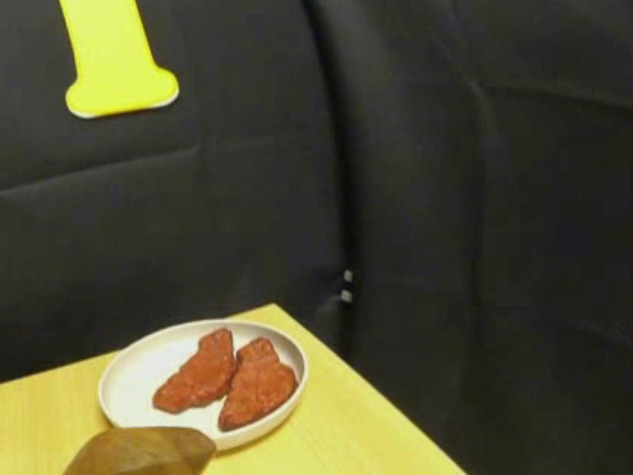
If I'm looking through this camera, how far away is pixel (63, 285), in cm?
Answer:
59.7 cm
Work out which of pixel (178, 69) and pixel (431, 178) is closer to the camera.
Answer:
pixel (178, 69)
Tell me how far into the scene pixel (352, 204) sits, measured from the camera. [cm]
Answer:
87.0 cm
